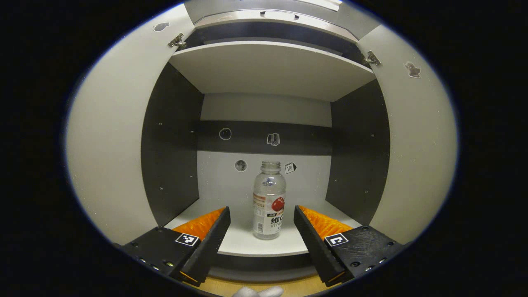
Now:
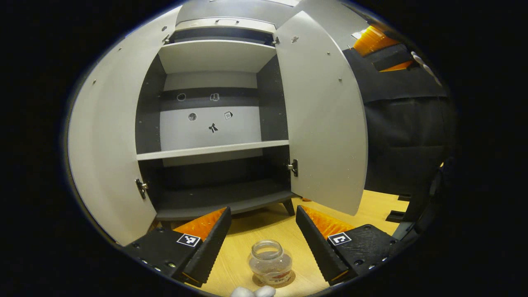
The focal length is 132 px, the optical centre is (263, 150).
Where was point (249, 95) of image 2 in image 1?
[321, 139]
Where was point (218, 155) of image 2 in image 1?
hidden
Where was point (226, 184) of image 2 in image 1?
hidden
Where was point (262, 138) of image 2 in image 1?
[327, 199]
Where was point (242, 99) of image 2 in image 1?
[312, 144]
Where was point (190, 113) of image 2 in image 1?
[238, 160]
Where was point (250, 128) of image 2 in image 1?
[315, 184]
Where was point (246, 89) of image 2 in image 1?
[317, 129]
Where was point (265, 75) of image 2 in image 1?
[349, 114]
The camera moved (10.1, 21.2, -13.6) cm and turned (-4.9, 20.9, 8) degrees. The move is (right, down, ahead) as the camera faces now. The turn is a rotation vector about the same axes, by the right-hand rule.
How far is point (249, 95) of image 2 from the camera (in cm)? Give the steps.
In image 1: (321, 139)
Lens distortion: too large to triangulate
Depth by eye ~ 62.3 cm
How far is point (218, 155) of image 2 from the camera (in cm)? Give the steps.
In image 1: hidden, so can't triangulate
Depth by eye ~ 54.8 cm
